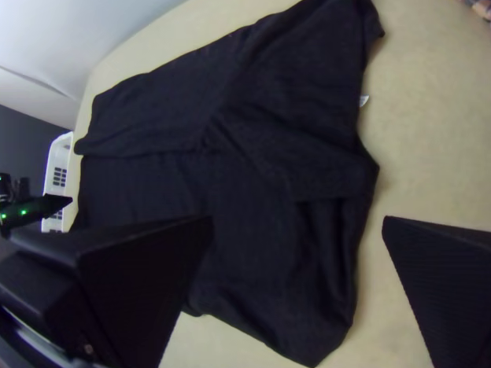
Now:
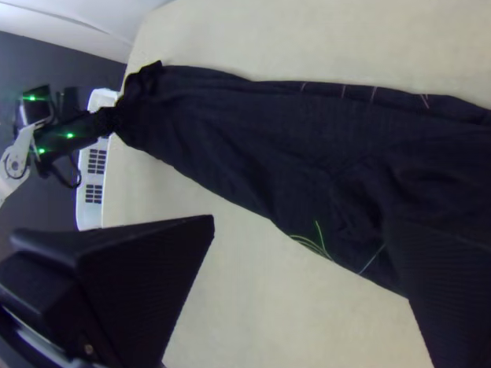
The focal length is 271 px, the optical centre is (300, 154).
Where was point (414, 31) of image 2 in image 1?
[232, 13]
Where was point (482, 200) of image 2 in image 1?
[258, 59]
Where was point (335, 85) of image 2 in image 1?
[193, 53]
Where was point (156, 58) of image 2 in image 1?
[101, 91]
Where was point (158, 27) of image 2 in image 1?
[102, 72]
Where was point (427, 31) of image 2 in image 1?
[238, 9]
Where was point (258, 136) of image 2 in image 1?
[156, 96]
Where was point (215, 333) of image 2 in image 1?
hidden
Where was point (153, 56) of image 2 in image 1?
[99, 90]
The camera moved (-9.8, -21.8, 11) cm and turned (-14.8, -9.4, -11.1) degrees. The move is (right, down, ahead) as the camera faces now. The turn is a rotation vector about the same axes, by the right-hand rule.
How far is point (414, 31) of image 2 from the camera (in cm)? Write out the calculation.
Same point in image 1: (232, 13)
Lens distortion: too large to triangulate
Depth ≈ 20.7 cm
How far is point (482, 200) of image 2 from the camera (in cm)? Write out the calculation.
Same point in image 1: (258, 59)
Lens distortion: too large to triangulate
Depth ≈ 15.3 cm
